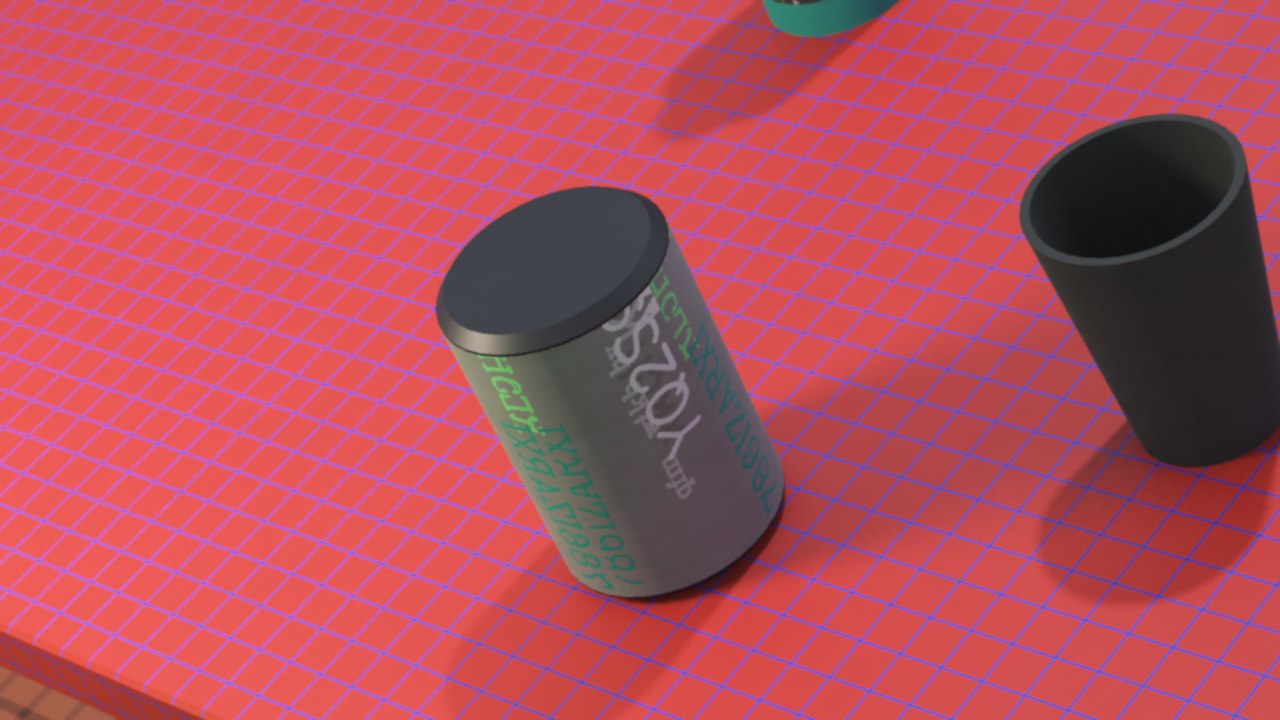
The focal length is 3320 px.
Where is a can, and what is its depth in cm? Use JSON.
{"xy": [612, 391], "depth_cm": 96.0}
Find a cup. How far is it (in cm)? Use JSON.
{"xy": [1173, 298], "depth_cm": 92.0}
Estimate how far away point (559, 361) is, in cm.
95.2
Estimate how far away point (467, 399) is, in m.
1.129
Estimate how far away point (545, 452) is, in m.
0.978
